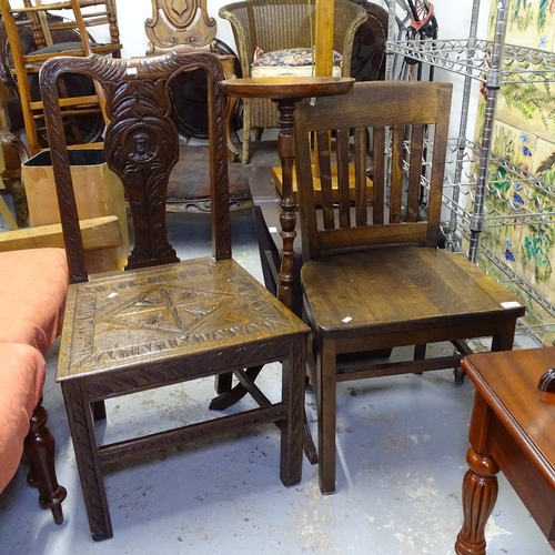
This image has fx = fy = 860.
Depth of the round table top at pixel (286, 87) from the viewer? I need it in feet. No need to be exact.
6ft
How far away does the point at (43, 202) sit from the point where this was shot? I need it in feet. No need to be exact.
9ft
Find the distance between the chair front leg at pixel (326, 414) and the camera. I need it in feet. No need to be exact.
7ft
